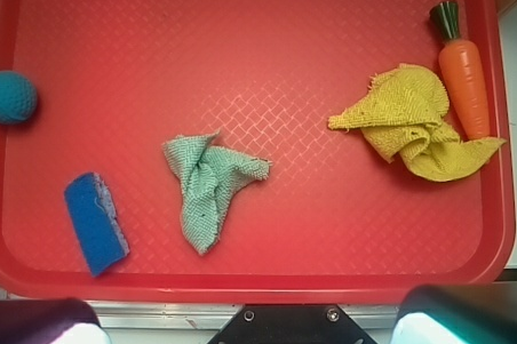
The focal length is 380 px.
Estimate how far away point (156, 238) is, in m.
0.304
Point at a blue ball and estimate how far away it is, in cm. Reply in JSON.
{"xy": [9, 97], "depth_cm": 28.9}
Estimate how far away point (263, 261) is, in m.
0.300
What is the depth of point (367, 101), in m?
0.298
